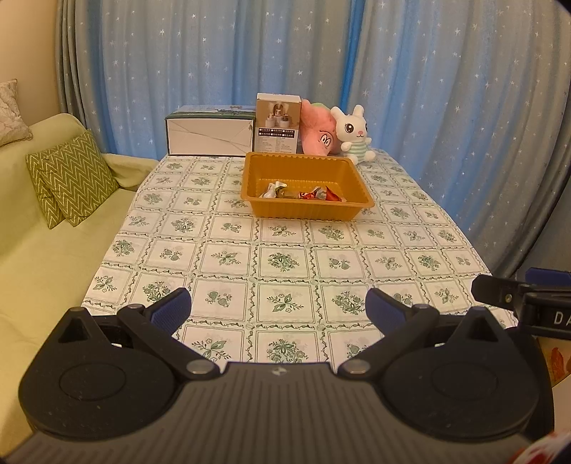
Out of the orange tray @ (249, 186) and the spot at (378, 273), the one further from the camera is the orange tray @ (249, 186).
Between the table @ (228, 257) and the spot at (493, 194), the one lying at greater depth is the spot at (493, 194).
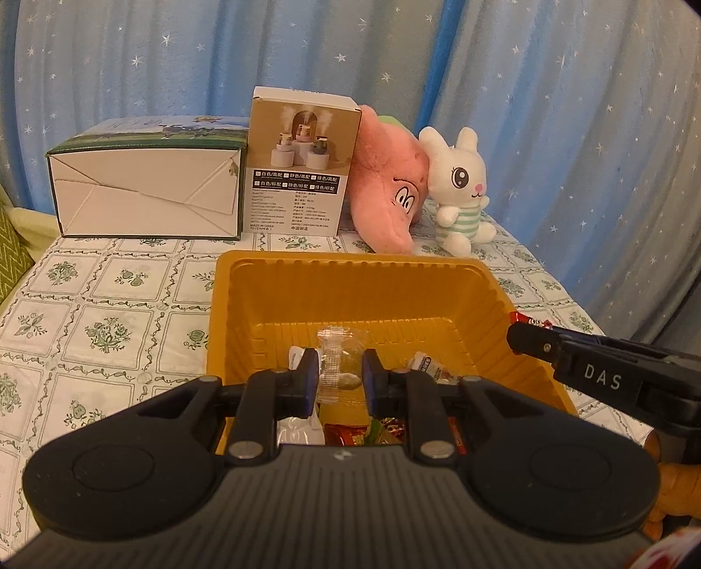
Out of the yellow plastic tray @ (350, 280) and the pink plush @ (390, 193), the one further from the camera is the pink plush.
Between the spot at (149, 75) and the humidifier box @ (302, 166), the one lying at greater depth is the spot at (149, 75).
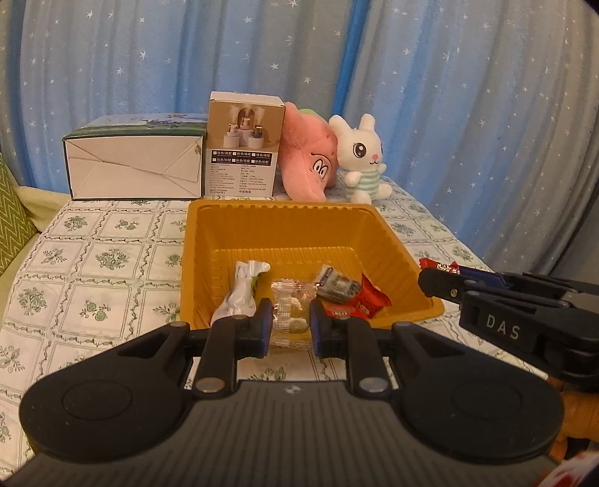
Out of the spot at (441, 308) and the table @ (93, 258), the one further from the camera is the table @ (93, 258).
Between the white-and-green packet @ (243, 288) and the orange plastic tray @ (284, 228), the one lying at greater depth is the orange plastic tray.
